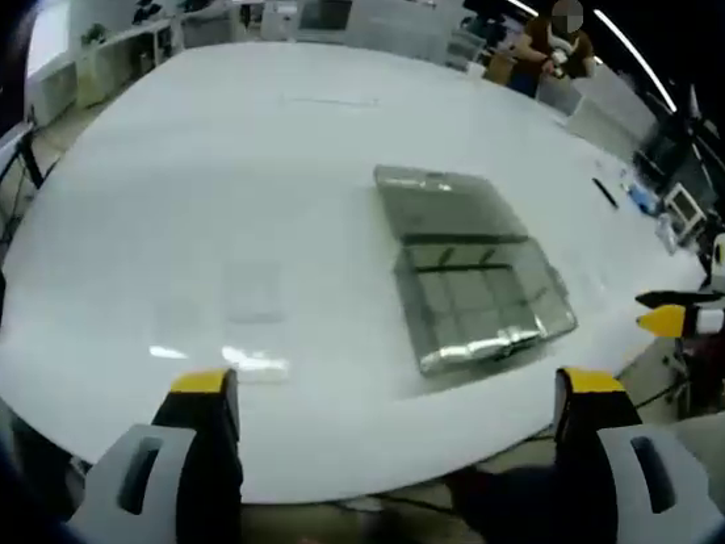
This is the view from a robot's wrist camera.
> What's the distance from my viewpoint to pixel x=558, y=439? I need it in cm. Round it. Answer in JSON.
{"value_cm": 7}
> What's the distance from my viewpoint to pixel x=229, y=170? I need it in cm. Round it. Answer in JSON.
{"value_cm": 31}
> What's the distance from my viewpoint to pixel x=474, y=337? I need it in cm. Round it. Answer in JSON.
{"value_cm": 24}
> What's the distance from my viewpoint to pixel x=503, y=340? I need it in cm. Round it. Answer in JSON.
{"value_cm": 24}
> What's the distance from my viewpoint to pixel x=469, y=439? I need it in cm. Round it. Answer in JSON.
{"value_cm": 19}
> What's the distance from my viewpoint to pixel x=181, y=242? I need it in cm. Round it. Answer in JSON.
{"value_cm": 24}
